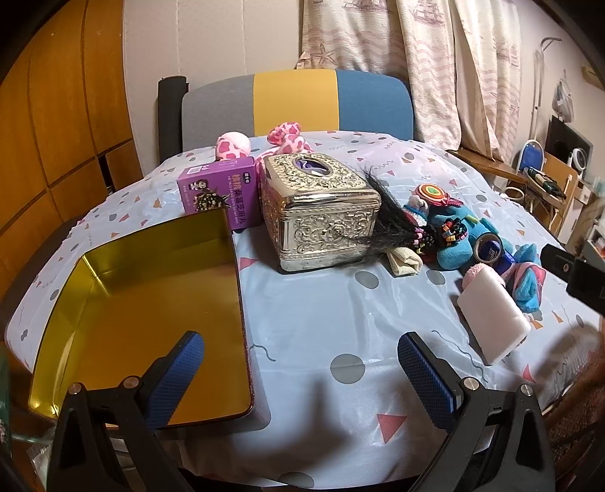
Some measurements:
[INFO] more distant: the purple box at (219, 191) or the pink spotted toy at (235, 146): The pink spotted toy
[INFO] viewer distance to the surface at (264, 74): 80.2 cm
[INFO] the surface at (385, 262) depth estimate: 29.8 cm
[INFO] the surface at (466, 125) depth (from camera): 85.2 cm
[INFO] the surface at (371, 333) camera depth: 21.5 cm
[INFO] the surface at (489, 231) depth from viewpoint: 29.6 cm
